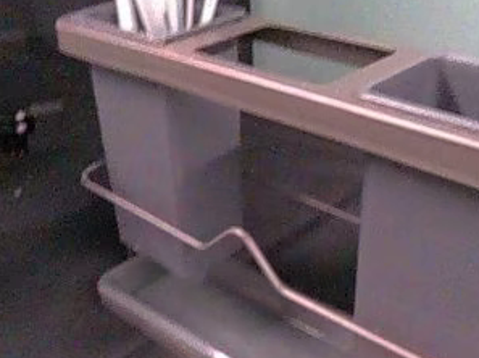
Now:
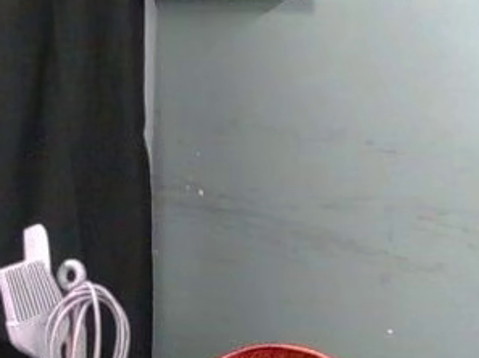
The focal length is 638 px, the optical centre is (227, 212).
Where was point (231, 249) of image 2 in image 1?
out of view
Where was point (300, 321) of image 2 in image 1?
[427, 14]
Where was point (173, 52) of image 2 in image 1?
out of view
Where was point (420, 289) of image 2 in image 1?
out of view
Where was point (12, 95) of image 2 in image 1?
out of view
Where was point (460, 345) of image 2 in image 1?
out of view
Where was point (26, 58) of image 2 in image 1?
out of view
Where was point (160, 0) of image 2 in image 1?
out of view
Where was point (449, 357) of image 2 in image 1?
out of view
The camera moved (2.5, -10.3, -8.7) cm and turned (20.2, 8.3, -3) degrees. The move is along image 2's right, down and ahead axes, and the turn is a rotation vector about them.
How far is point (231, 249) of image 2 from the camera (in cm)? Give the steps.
Same point in image 1: out of view, so can't triangulate
Depth ~ 97.0 cm
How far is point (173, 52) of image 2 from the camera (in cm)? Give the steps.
Same point in image 1: out of view, so can't triangulate
Depth ~ 97.6 cm
